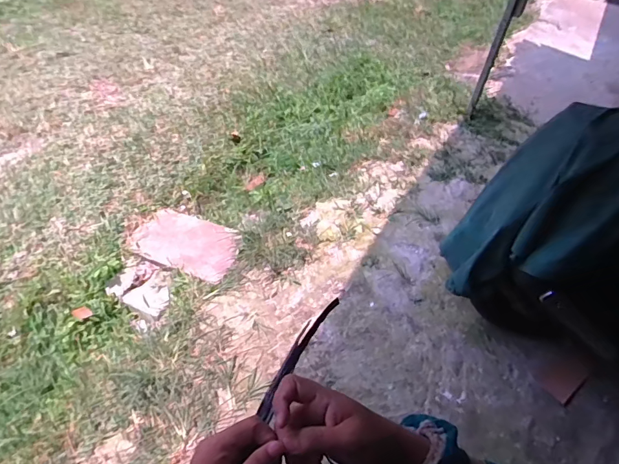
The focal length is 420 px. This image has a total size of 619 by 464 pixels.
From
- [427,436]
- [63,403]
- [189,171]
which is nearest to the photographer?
[427,436]

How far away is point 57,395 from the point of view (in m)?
1.411

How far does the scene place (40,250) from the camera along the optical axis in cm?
181.7

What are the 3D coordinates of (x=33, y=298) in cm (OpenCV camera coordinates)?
(-109.0, 26.2, 169.2)

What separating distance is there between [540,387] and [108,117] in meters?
2.497

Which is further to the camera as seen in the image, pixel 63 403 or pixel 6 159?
pixel 6 159

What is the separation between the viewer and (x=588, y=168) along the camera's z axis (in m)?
1.060

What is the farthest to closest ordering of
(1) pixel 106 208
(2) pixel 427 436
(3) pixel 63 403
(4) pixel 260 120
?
(4) pixel 260 120
(1) pixel 106 208
(3) pixel 63 403
(2) pixel 427 436

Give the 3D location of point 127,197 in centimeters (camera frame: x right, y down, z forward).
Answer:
(-86.9, -16.6, 202.8)

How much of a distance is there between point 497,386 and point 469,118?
1535 mm

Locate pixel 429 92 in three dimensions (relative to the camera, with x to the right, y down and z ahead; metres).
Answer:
(0.748, -0.869, 2.590)

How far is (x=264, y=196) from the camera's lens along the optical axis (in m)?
2.020

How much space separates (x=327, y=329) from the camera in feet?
5.219

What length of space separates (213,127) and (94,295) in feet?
3.669

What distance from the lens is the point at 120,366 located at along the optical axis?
1426 millimetres

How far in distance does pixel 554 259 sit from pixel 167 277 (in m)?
1.424

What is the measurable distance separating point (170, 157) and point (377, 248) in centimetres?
117.6

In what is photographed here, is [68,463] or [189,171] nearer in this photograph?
[68,463]

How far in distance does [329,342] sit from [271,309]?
0.256 metres

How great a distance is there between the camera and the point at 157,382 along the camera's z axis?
137.5cm

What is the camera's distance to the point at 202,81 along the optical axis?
263.2 cm

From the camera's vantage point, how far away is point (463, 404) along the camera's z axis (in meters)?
1.478

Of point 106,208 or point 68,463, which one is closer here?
point 68,463
